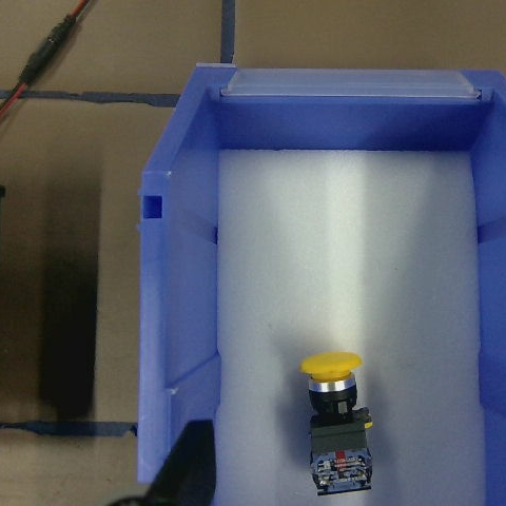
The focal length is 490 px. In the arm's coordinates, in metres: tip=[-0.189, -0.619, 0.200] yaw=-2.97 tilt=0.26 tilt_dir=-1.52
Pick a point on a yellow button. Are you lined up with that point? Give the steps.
Yellow button: at (333, 366)
Where the gripper would land: (340, 383)
Offset right in the picture ≈ -0.003 m
Offset up in the picture ≈ 0.010 m
Picture right, in the arm's axes = (cos(yaw), sin(yaw)) = (cos(-2.97), sin(-2.97)) = (-0.985, -0.171)
Picture up, in the arm's axes = (-sin(yaw), cos(yaw)) = (0.171, -0.985)
Move = offset right × picture right + offset up × picture up = -0.003 × (-0.985, -0.171) + 0.010 × (0.171, -0.985) = (0.005, -0.009) m
Target = tip + move = (-0.189, -0.619) + (0.005, -0.009) = (-0.184, -0.628) m
Distance to move = √(0.005² + (-0.009)²) = 0.010 m
Lined up (within 0.02 m)? 0.010 < 0.02, so yes
